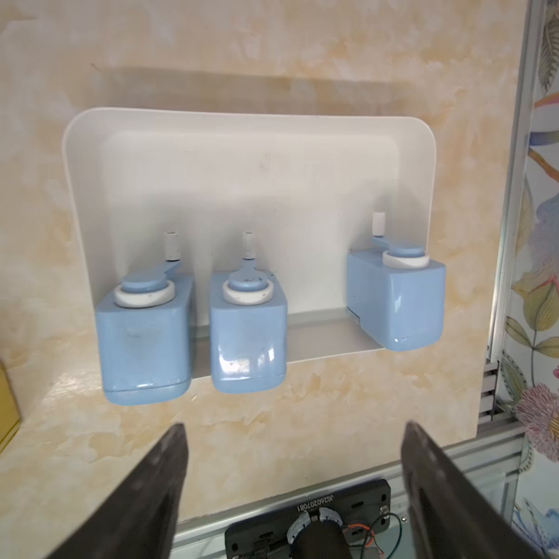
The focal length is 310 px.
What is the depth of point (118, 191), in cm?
23.8
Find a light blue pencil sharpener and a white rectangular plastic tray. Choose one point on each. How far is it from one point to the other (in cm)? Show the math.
Light blue pencil sharpener: at (393, 278), depth ≈ 23.0 cm
White rectangular plastic tray: at (207, 175), depth ≈ 25.2 cm
Gap in the image plane ≈ 16.2 cm
Depth gap = 25.2 - 23.0 = 2.2 cm
Total distance = √(gap in the image plane² + depth gap²) = √(16.2² + 2.2²) = 16.3 cm
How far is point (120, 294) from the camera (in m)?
0.191
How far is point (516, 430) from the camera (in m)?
0.433
